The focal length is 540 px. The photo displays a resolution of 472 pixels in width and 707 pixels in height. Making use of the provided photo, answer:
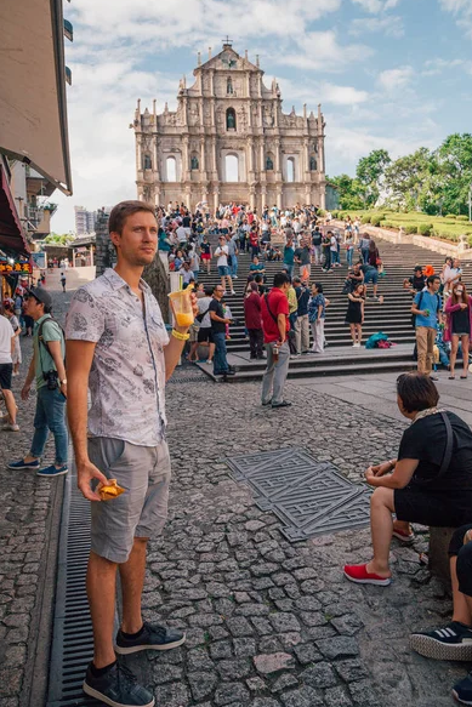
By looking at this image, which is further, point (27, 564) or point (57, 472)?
point (57, 472)

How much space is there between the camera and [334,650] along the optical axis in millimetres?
2603

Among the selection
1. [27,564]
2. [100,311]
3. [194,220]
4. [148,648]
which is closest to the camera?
[100,311]

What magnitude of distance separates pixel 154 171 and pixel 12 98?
55955mm

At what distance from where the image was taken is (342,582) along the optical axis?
3.24m

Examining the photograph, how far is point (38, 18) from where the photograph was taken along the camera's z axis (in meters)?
3.45

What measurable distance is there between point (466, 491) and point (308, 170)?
62.0 metres

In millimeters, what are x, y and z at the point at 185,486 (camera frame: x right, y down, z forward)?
(-458, 1199, 4888)

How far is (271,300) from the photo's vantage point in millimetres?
7669

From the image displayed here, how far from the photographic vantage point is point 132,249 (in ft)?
7.65

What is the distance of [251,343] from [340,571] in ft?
29.9

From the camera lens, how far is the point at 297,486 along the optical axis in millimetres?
4780

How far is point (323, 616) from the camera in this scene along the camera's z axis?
9.50 ft

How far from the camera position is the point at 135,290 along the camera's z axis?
2.42 m

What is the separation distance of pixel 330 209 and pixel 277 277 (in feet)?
204

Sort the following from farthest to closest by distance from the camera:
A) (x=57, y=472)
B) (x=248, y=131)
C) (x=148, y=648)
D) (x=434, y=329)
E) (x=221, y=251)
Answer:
(x=248, y=131) → (x=221, y=251) → (x=434, y=329) → (x=57, y=472) → (x=148, y=648)

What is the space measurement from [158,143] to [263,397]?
56.0 meters

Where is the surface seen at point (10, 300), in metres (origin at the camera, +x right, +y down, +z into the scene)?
(-7.96, -1.88, 19.22)

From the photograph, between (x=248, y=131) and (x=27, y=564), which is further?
(x=248, y=131)

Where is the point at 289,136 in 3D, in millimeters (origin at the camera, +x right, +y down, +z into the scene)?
(5970, -24297, 60936)

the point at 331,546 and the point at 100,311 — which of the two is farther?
the point at 331,546

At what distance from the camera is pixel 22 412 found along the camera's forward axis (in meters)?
8.54

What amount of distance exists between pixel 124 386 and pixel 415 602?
2.04 m
